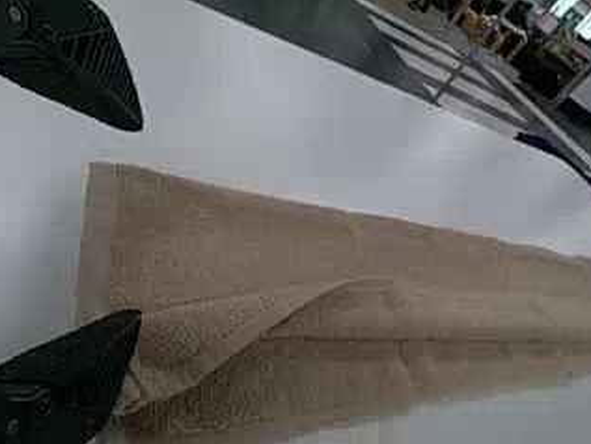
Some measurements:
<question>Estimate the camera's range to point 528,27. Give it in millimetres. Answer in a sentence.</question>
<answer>I'd say 7014 mm.</answer>
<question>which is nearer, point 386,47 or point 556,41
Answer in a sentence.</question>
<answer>Point 386,47 is nearer the lens.</answer>
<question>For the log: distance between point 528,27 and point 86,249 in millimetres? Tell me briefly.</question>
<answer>Roughly 8711 mm.</answer>
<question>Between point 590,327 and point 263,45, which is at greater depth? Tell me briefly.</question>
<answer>Looks like point 263,45.</answer>
